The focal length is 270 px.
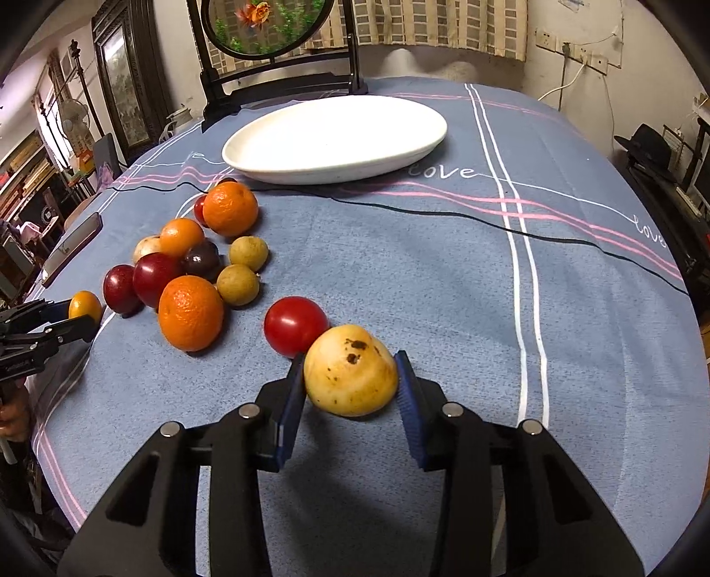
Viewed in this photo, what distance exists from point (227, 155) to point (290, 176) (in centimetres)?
10.9

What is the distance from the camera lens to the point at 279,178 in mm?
208

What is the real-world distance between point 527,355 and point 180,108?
1935 millimetres

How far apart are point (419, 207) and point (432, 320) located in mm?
97

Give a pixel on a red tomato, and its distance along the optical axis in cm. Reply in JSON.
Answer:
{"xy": [294, 323], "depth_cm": 12.5}

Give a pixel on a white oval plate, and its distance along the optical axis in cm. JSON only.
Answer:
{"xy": [333, 132], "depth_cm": 30.7}

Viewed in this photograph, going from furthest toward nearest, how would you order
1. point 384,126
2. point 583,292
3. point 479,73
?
1. point 479,73
2. point 384,126
3. point 583,292

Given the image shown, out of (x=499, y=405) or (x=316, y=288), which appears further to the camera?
(x=316, y=288)

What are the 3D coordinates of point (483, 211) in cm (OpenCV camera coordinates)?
(10.0, -5.9, 18.4)

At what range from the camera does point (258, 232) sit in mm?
206

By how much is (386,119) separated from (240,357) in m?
0.34

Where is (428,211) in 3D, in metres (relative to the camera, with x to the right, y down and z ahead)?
(0.057, -0.058, 0.192)

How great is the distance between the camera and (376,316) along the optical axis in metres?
0.14

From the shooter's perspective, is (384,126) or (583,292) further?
(384,126)

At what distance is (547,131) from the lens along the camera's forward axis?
0.918ft

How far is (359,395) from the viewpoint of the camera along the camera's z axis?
0.10 metres

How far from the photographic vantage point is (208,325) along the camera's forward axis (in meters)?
0.13

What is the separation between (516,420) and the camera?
99 millimetres

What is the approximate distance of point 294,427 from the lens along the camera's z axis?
0.08 metres
